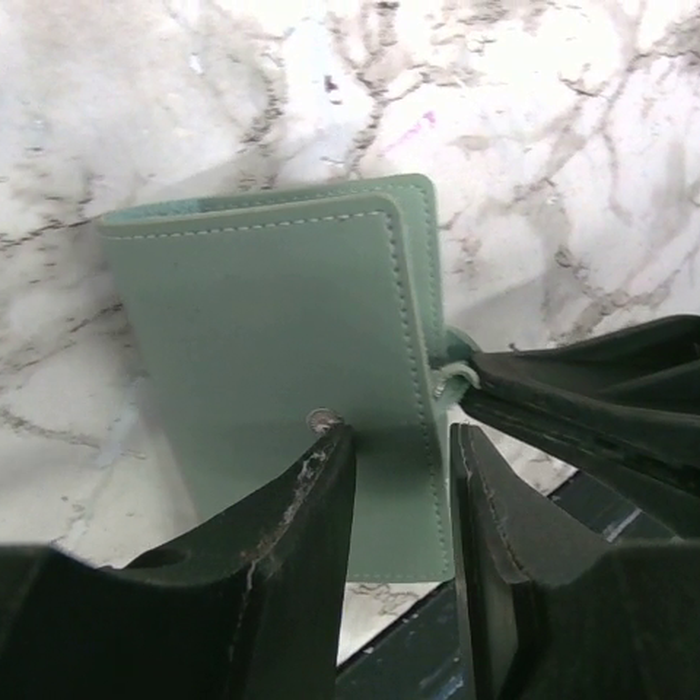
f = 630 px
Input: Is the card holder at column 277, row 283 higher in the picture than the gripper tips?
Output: yes
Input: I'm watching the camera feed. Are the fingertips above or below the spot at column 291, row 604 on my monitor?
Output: above
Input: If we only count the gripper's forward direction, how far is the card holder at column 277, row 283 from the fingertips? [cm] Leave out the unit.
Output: 1.8
